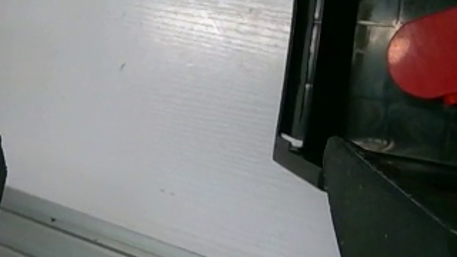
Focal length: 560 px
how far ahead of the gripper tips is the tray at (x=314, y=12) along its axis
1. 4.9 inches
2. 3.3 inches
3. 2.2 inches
1
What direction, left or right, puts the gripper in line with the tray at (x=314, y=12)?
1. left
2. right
2
